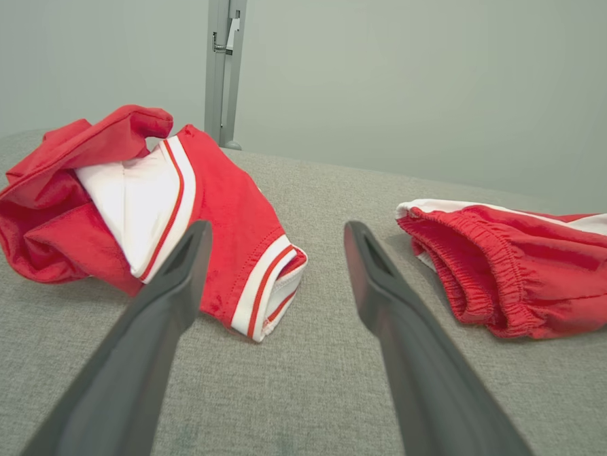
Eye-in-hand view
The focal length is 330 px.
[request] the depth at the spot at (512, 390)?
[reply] 20.4 centimetres
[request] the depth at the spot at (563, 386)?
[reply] 21.4 centimetres
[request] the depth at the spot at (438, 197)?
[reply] 39.3 centimetres
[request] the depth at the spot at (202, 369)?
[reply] 17.0 centimetres
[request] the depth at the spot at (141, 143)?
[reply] 23.4 centimetres
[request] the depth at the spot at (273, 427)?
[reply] 16.0 centimetres
